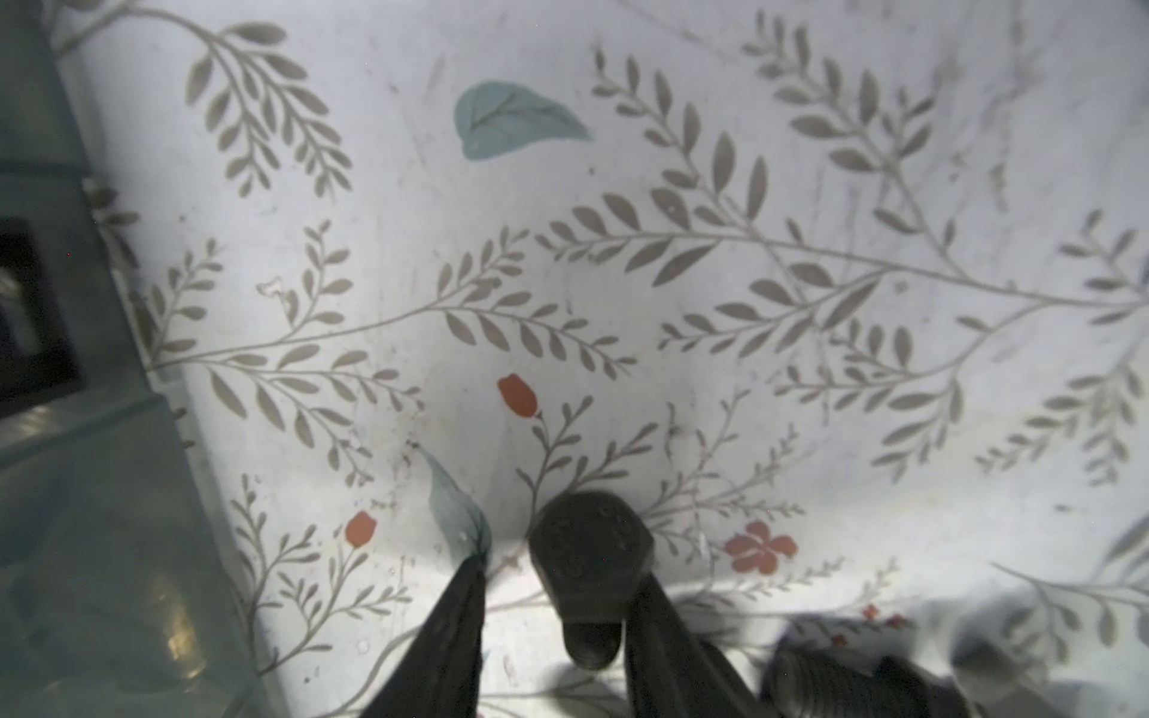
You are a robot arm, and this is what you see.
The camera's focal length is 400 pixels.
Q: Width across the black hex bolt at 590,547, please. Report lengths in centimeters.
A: 2.2cm.
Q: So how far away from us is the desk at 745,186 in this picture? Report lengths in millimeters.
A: 71mm.
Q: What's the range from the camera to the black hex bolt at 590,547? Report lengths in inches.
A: 3.2in.
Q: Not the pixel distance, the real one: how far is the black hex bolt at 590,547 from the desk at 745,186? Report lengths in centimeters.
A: 7.1cm.
